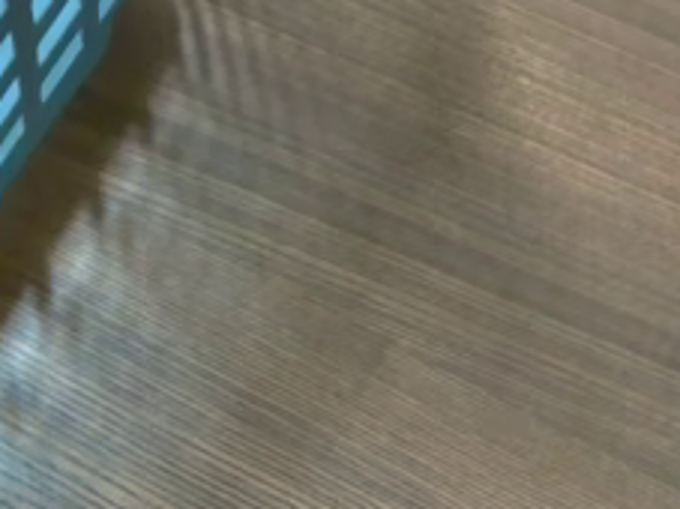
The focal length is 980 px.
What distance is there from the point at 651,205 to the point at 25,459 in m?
0.252

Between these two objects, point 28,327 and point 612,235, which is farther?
point 612,235

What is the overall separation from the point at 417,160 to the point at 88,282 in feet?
0.435

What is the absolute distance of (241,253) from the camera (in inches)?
14.01

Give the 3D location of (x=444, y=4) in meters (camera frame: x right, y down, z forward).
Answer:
(0.044, -0.104, 0.411)

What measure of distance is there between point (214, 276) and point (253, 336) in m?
0.027

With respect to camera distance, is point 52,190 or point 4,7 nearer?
point 4,7

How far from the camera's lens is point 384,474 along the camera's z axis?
0.330m

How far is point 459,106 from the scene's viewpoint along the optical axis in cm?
39.3

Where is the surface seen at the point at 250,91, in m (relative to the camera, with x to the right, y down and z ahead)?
(-0.035, -0.063, 0.384)

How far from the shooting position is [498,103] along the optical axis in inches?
15.56

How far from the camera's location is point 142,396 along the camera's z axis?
331mm

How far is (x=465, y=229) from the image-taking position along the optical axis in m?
0.371

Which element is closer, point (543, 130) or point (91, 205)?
point (91, 205)

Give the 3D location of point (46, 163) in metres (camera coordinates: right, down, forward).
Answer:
(-0.108, -0.033, 0.361)

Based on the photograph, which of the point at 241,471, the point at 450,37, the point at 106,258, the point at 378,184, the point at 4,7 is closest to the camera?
the point at 4,7

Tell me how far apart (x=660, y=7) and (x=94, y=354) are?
0.278 metres

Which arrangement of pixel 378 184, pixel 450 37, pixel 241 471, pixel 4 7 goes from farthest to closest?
pixel 450 37 → pixel 378 184 → pixel 241 471 → pixel 4 7

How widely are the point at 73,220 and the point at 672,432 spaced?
0.230m

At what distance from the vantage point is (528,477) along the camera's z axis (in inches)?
13.18

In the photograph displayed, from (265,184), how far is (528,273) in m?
0.105

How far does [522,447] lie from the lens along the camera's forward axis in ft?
1.111

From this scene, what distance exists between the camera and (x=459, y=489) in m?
0.330
